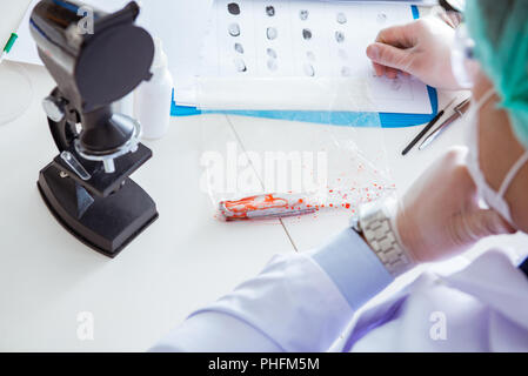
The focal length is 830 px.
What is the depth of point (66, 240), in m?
0.811
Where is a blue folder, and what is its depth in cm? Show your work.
Pixel: (326, 115)
Opposite edges: (173, 115), (436, 108)
Span in pixels = √((436 − 173)² + (115 − 108)²) = 263 px
Actual span ≈ 29.1 cm
Depth = focal length × actual span ÷ span in pixels = 830 × 29.1 ÷ 263 = 91.8 cm
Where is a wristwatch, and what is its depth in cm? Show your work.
Pixel: (382, 234)
Opposite edges: (367, 203), (401, 273)
Span in pixels = √((401 − 367)² + (273 − 203)²) = 78 px
Actual span ≈ 7.2 cm
Depth = focal length × actual span ÷ span in pixels = 830 × 7.2 ÷ 78 = 76.6 cm
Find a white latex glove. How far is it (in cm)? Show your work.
Pixel: (445, 212)
Opposite edges: (416, 261), (466, 149)
Span in pixels = √((466 − 416)² + (261 − 149)²) = 123 px
Actual span ≈ 11.1 cm
Depth = focal length × actual span ÷ span in pixels = 830 × 11.1 ÷ 123 = 74.9 cm
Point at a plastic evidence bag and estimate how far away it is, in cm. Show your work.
Pixel: (289, 143)
Opposite edges: (202, 125), (386, 162)
Span in pixels = √((386 − 202)² + (162 − 125)²) = 188 px
Actual span ≈ 20.0 cm
Depth = focal length × actual span ÷ span in pixels = 830 × 20.0 ÷ 188 = 88.3 cm
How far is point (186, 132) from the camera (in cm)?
88.5
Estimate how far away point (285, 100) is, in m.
0.911
